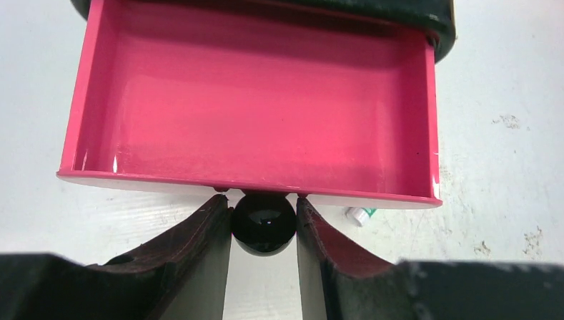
How far back from the lens is the spot at pixel (362, 100)?
[a] 19.8 centimetres
[b] 37.1 centimetres
a
How far back from the lens is the spot at pixel (183, 127)?
[a] 17.3 centimetres
[b] 27.0 centimetres
a
How far back from the lens is the spot at pixel (143, 21)?
[a] 26.9 centimetres
[b] 17.2 centimetres
b
How far back from the lens is the spot at pixel (141, 26)?
[a] 43.0 centimetres
[b] 27.2 centimetres
[c] 17.2 centimetres
[d] 68.0 centimetres
c
How far back from the lens is the spot at pixel (87, 180)?
[a] 13.3 centimetres
[b] 7.3 centimetres
a
How far back from the lens is the spot at pixel (251, 106)?
[a] 11.2 centimetres
[b] 18.4 centimetres
b
How far is the spot at pixel (133, 195) from me, looking through this camera?
[a] 13.2 centimetres
[b] 27.5 centimetres
b
Let me check the distance from the spot at pixel (362, 100) to the spot at pixel (133, 195).
[a] 65.1 centimetres
[b] 21.3 centimetres
[c] 37.2 centimetres
b
